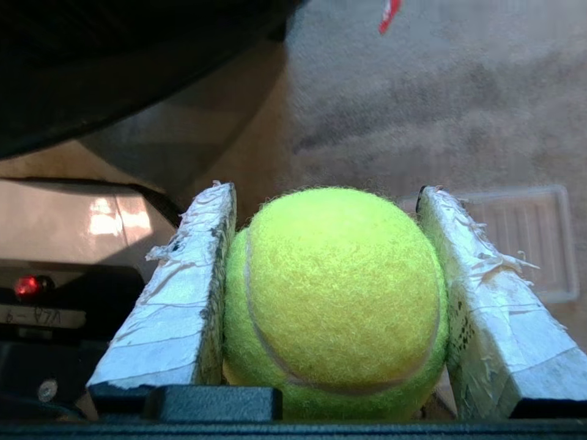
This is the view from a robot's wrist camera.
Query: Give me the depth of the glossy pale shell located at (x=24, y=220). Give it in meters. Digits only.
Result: 0.431
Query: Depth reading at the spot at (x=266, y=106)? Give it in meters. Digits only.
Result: 0.680
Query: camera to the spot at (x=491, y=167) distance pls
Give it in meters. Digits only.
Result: 0.647
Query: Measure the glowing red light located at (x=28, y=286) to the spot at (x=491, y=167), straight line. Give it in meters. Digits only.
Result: 0.675
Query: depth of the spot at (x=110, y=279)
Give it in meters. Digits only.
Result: 0.418
